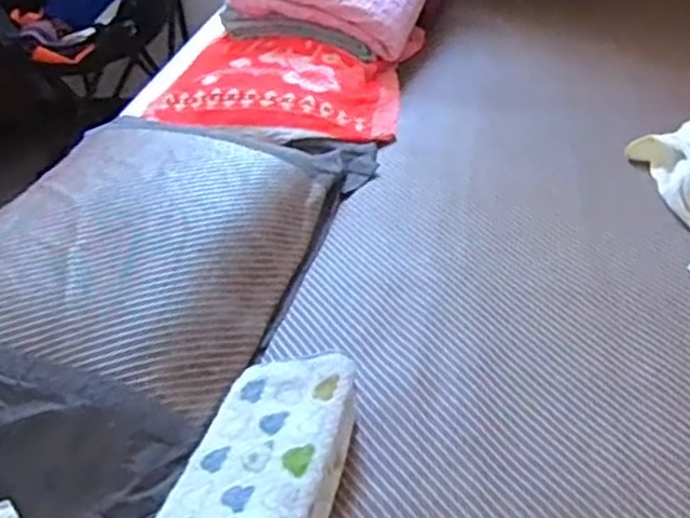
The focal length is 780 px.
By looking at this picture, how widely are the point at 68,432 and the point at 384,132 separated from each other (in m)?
0.731

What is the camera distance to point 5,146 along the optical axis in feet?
7.032

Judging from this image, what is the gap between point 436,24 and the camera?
5.942ft

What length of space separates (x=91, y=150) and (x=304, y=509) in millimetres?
614

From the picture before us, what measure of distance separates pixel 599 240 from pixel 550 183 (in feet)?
0.462

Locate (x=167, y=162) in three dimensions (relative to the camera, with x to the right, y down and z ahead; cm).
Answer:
(-22.9, -13.0, 104.9)

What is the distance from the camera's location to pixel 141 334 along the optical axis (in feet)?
2.781

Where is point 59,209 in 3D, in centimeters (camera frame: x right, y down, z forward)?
(-33.2, -6.2, 96.3)

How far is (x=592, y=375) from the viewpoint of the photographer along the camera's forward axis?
0.870 meters

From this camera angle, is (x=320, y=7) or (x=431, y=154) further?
(x=320, y=7)

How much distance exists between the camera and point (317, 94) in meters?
1.351

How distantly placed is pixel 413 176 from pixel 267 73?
1.198 feet

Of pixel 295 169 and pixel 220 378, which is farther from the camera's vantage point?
pixel 295 169

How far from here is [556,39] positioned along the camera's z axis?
1.555 metres

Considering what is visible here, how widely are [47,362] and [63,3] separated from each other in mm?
1592

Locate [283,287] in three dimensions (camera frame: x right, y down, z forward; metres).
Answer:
(-0.073, 0.032, 0.979)

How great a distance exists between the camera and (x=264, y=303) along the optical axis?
954 mm

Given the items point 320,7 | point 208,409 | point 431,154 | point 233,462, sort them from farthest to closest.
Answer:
1. point 320,7
2. point 431,154
3. point 208,409
4. point 233,462

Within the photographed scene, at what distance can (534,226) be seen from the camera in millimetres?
1067

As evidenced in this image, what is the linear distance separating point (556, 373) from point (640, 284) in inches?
7.37

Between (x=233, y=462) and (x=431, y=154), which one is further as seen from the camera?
(x=431, y=154)

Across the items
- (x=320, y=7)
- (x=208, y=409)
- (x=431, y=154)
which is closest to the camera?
(x=208, y=409)

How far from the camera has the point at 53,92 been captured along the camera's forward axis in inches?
87.47
